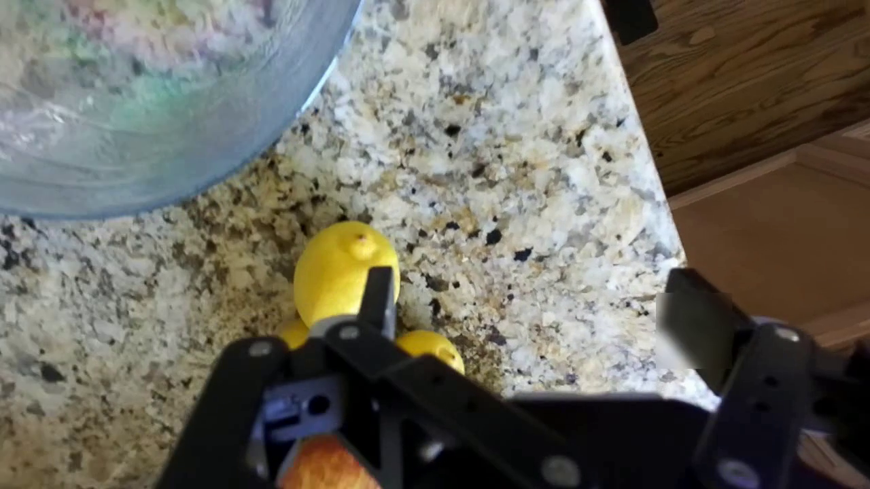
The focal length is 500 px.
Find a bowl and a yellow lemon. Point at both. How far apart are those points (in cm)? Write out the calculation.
Bowl: at (155, 87), depth ~ 28.7 cm
Yellow lemon: at (349, 248), depth ~ 26.7 cm
Difference in the image plane ~ 14.8 cm
Depth difference = 28.7 - 26.7 = 2.0 cm
Straight-line distance = sqrt(difference in the image plane**2 + depth difference**2) = sqrt(14.8**2 + 2.0**2) = 14.9 cm
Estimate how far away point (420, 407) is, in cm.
8.5
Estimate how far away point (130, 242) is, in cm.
32.6
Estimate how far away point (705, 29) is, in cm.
109.9
